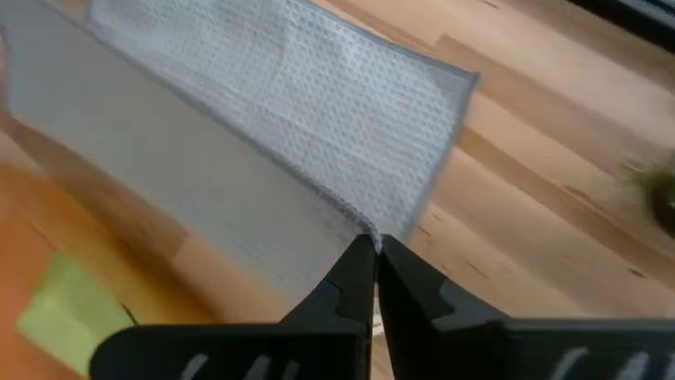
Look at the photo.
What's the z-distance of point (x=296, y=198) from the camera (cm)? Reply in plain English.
Its depth is about 27.4 centimeters.
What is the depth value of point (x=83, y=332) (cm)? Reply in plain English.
The camera is 24.7 centimeters from point (x=83, y=332).
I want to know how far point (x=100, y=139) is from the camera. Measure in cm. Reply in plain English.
Estimated at 31.1 centimeters.
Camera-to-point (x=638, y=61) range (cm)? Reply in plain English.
It's 24.9 centimeters away.
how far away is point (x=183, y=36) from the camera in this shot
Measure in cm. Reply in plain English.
Its depth is about 31.4 centimeters.
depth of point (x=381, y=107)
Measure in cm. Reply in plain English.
Roughly 27.4 centimeters from the viewpoint.
